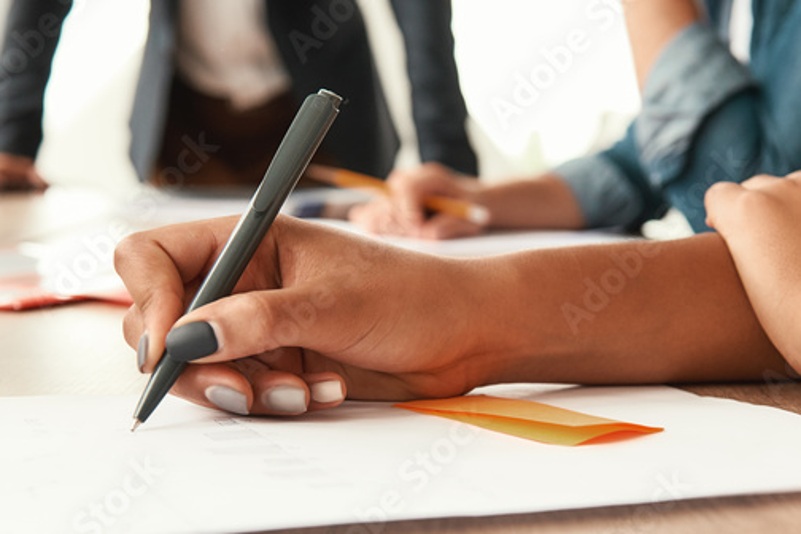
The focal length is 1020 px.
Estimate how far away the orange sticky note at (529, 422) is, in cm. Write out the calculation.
Edges: (399, 404), (660, 430)
Physical size ≈ 10.5 cm
Size in pixels = sqrt((660 - 399)^2 + (430 - 404)^2) = 262 px
Depth = focal length * physical size / size in pixels = 1020 * 10.5 / 262 = 40.9 cm
